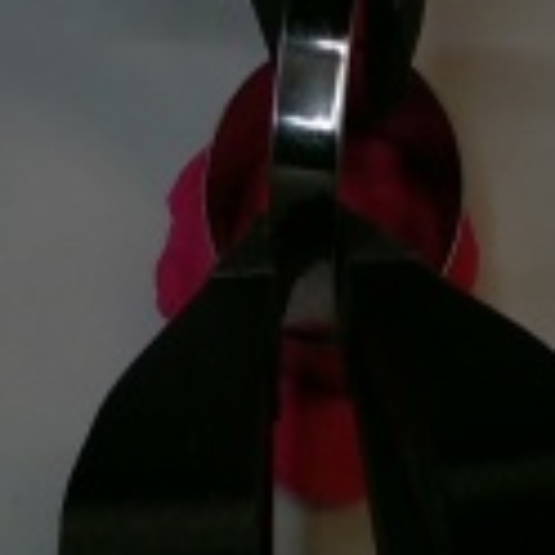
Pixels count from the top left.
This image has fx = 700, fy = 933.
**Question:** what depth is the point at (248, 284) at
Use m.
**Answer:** The point at (248, 284) sits about 0.106 m away.

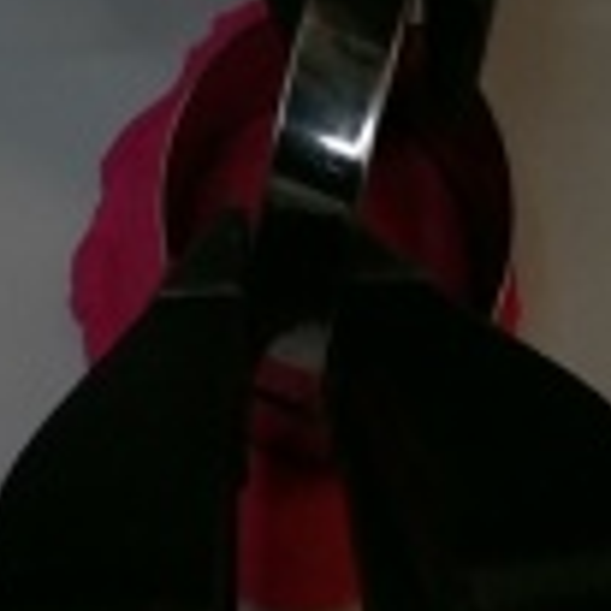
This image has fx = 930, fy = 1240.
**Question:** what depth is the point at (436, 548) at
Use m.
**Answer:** The point at (436, 548) sits about 0.085 m away.

